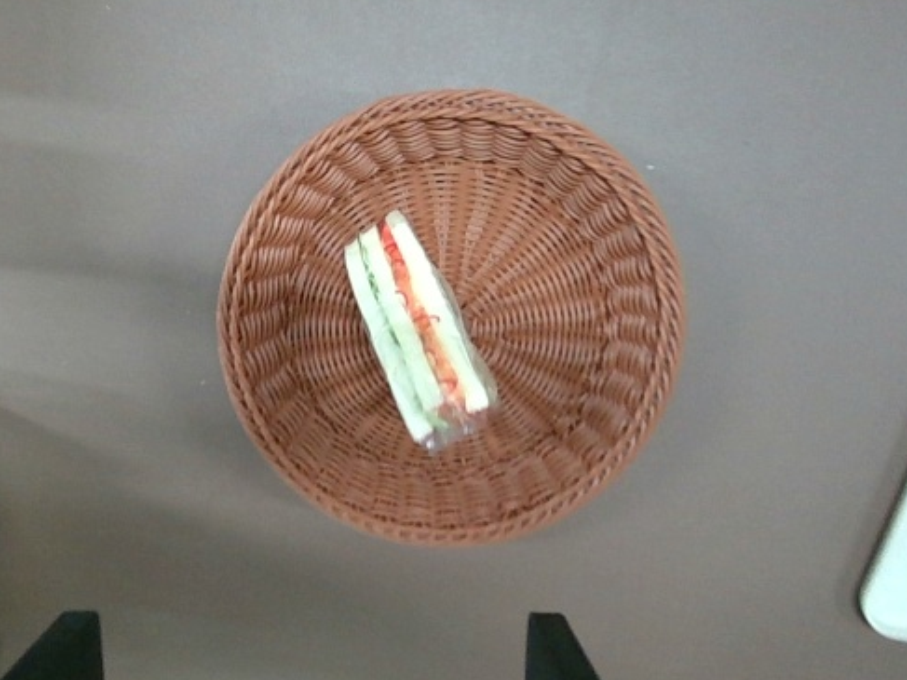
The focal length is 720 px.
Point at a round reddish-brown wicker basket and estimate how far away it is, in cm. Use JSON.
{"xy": [274, 382], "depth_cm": 50.6}
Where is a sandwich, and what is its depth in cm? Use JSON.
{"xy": [419, 330], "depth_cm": 42.1}
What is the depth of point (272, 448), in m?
0.492
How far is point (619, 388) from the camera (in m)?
0.488
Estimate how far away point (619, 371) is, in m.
0.490
